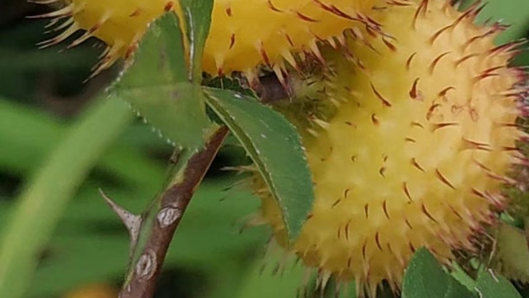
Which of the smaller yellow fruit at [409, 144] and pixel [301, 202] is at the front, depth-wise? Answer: pixel [301, 202]
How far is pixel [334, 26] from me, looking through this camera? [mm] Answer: 145
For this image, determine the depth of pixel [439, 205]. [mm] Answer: 157
